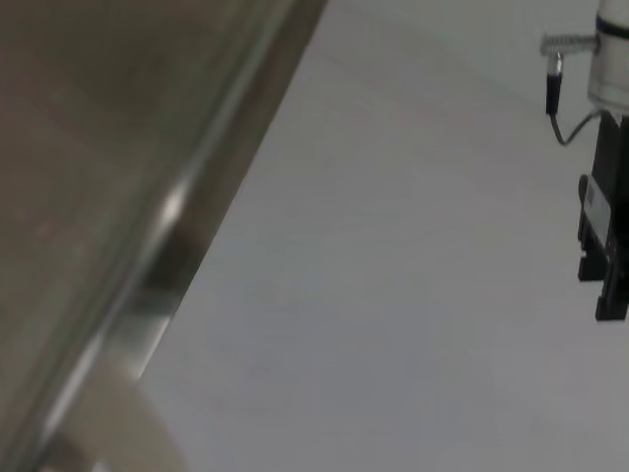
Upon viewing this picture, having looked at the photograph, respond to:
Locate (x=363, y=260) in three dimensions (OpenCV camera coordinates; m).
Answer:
(0.034, 0.017, 0.502)

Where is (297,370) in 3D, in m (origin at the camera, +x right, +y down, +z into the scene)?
(-0.011, 0.089, 0.468)

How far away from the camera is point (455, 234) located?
50.8cm

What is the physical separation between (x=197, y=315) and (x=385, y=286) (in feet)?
0.427

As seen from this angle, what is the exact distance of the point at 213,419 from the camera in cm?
45.4

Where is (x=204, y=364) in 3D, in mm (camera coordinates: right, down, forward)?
(-72, 85, 471)

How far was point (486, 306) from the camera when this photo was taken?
0.482m

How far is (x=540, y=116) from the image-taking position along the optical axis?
1.809 ft

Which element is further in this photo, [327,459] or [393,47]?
[393,47]

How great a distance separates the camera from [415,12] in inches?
22.78

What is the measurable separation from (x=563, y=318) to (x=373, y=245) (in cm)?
13.7

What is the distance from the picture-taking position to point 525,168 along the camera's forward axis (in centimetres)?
53.2

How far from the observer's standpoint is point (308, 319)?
483 millimetres

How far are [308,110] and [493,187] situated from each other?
153mm

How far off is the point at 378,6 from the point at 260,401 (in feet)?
1.097

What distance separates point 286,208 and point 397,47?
0.170m

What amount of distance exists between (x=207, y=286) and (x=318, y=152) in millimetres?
134

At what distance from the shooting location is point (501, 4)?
53.3 centimetres

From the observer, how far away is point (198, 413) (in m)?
0.456
